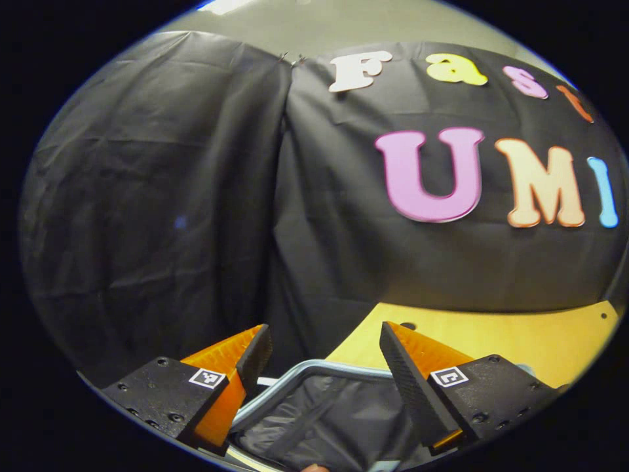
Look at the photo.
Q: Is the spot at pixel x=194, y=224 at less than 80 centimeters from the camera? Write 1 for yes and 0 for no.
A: 1
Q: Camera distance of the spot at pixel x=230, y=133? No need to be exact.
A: ~59 centimeters
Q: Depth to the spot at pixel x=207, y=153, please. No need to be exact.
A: ~56 centimeters
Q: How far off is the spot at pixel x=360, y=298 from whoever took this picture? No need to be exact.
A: ~74 centimeters
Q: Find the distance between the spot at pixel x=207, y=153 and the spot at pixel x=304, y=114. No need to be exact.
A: ~38 centimeters
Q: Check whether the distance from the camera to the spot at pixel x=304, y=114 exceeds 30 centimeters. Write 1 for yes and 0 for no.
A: 1
